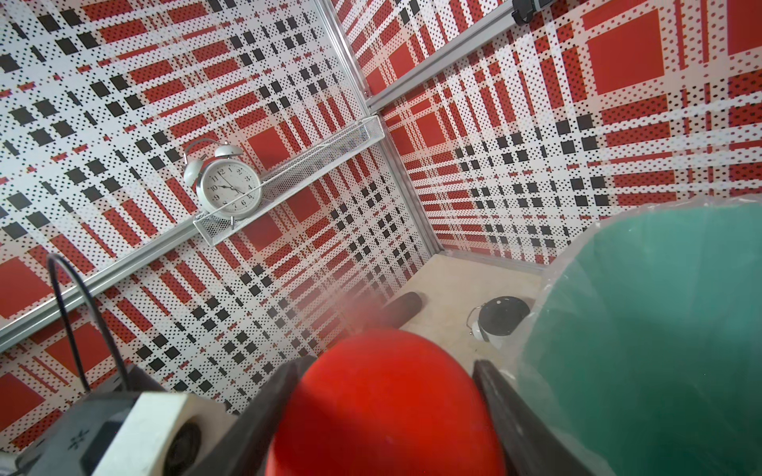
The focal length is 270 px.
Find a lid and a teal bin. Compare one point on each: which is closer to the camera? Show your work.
Lid: pixel (501, 314), depth: about 47.9 cm
Teal bin: pixel (633, 365), depth: about 23.6 cm
Compare the depths: 23.6 < 47.9
Answer: teal bin
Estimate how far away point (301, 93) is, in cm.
66.0
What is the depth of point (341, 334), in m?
0.771
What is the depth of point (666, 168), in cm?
37.8
